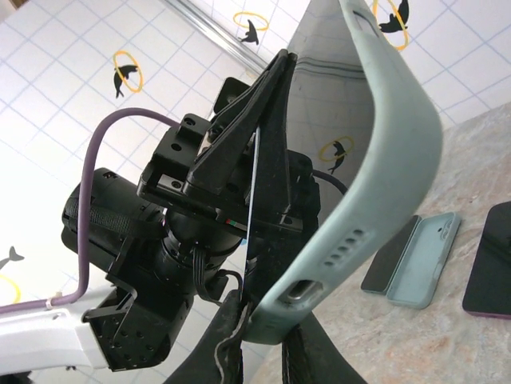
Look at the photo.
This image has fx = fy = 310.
1. If a tool sits on the left side of the dark phone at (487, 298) in the camera's view and pushes it sideways, will the dark phone move away from the gripper?
yes
2. Which image direction, left or right, takes a centred tool toward the dark phone?
right
